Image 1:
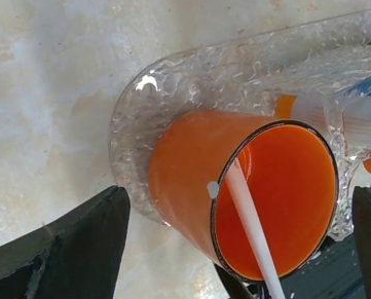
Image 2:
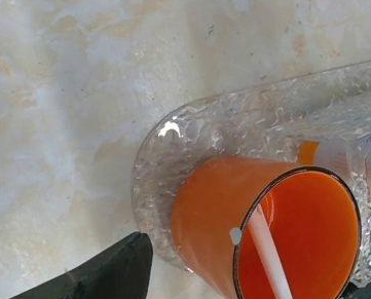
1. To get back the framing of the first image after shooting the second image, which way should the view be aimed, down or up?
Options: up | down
down
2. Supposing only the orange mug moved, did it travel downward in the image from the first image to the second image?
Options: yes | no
yes
